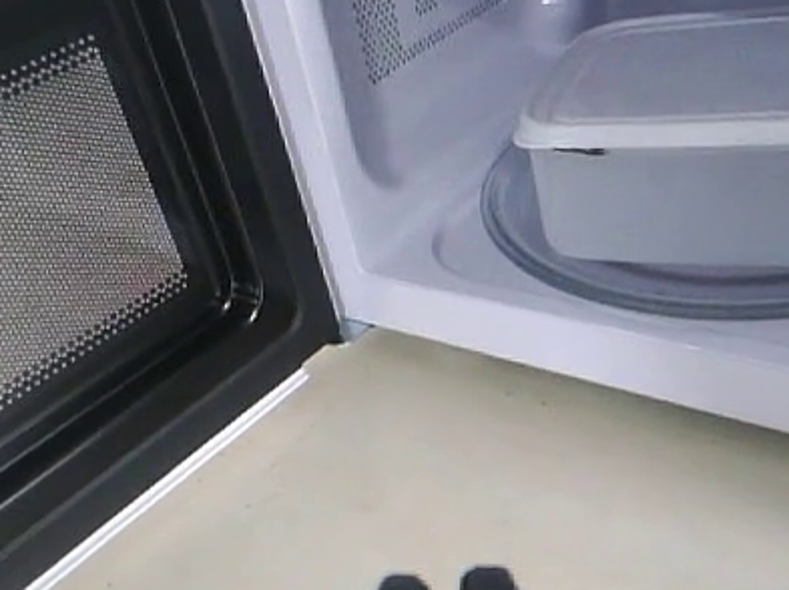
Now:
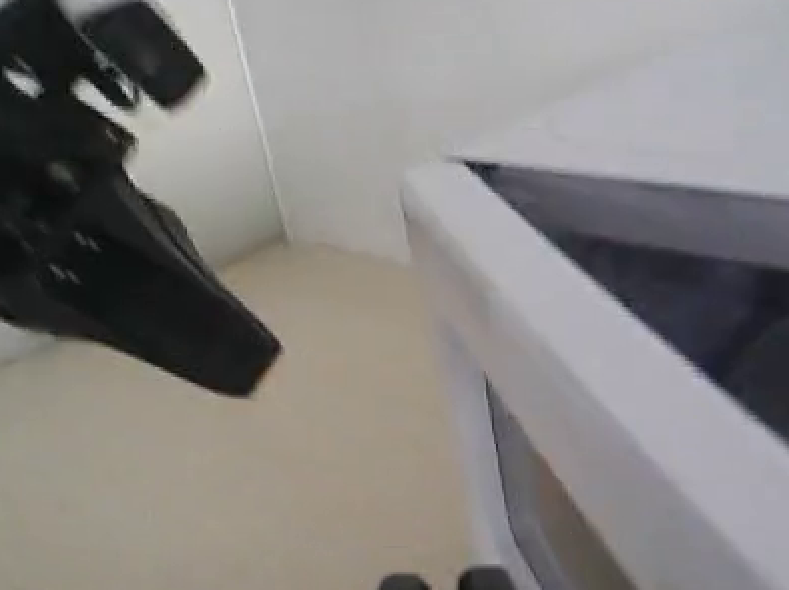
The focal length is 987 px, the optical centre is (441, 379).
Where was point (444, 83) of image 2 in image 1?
out of view
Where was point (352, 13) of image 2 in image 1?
out of view
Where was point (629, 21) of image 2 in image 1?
out of view
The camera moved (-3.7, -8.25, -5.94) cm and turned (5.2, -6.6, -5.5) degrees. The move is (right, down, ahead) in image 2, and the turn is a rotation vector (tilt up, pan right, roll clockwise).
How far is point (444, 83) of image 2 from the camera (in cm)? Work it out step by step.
Match in image 1: out of view, so can't triangulate
Depth ≈ 85.8 cm
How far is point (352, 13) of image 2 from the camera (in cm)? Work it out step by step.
Match in image 1: out of view, so can't triangulate
Depth ≈ 90.3 cm
